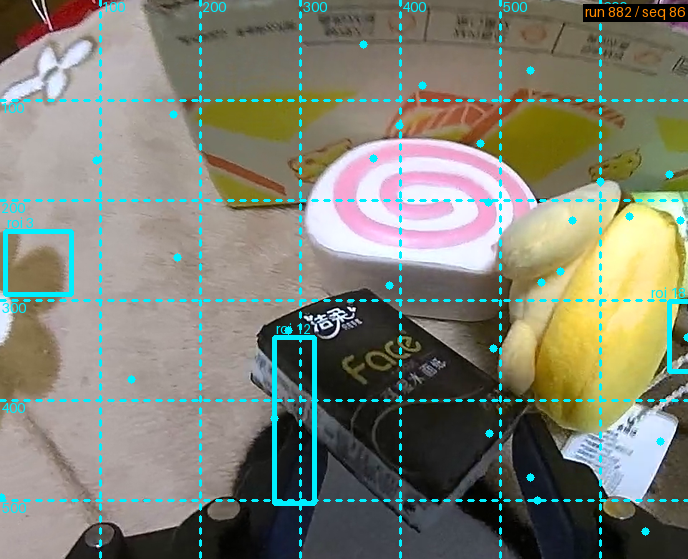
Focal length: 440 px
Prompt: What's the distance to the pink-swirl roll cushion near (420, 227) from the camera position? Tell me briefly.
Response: It's 13.7 centimeters away.

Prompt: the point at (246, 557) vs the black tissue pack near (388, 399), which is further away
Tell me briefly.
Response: My answer is the black tissue pack near (388, 399).

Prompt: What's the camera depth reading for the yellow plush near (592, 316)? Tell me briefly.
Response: It's 9.5 centimeters away.

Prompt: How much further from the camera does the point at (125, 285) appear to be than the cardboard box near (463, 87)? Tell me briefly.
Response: Estimated 5.7 centimeters.

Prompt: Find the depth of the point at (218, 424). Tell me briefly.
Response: The camera is 16.3 centimeters from the point at (218, 424).

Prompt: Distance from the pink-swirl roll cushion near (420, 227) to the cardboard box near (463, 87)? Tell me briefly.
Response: 4.9 centimeters or so.

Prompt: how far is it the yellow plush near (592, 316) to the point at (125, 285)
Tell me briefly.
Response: Close to 18.8 centimeters.

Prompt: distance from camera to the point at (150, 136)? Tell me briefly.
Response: The depth is 22.5 centimeters.

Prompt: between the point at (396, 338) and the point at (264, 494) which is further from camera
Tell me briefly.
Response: The point at (396, 338), I'd say.

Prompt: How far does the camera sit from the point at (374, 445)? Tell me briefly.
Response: 9.2 centimeters, roughly.

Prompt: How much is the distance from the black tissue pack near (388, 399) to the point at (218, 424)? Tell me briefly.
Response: About 9.0 centimeters apart.

